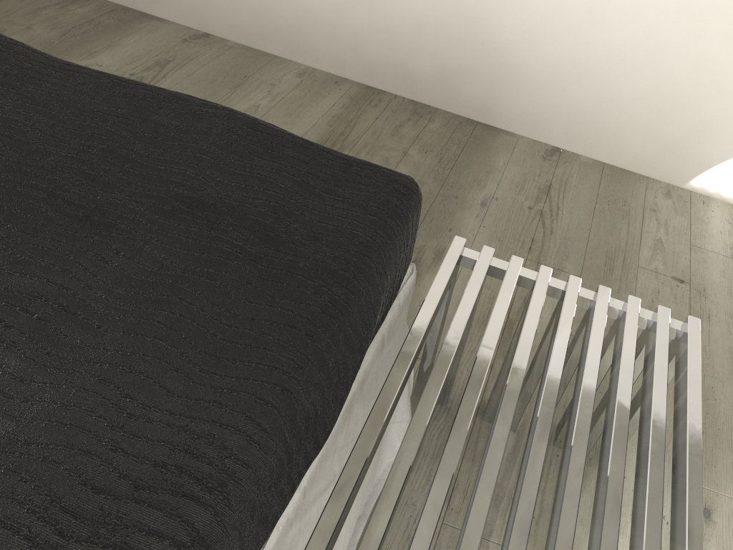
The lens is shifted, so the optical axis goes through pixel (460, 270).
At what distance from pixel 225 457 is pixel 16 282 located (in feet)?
1.28

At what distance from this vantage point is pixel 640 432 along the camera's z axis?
1.21 m

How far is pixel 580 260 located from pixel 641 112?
812 millimetres

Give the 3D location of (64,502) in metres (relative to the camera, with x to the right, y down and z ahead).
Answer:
(-0.41, 0.24, 0.65)

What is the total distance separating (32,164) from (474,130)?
2.09 meters

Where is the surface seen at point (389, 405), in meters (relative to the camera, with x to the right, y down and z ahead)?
(-0.12, 0.23, 1.08)

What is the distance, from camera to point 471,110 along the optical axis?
2936 mm

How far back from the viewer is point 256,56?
2.99 m

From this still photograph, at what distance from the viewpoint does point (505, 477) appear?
65.0 inches

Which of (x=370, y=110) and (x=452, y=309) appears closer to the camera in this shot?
(x=452, y=309)

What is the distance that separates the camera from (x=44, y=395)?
0.74 metres

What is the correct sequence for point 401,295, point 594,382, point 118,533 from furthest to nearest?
point 401,295
point 594,382
point 118,533

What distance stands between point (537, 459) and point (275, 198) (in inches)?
24.9

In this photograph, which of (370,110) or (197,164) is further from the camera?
(370,110)

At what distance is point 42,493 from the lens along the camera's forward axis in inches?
25.8

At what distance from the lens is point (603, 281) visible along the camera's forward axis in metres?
2.30

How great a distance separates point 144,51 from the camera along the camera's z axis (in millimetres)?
2831

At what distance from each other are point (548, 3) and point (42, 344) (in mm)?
2288

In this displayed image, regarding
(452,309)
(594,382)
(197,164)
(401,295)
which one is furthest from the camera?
(452,309)

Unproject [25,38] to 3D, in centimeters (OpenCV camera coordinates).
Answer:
(-189, -101, 272)

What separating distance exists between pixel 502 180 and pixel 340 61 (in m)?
1.01

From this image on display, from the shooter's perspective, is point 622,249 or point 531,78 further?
point 531,78

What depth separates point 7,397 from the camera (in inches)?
28.9
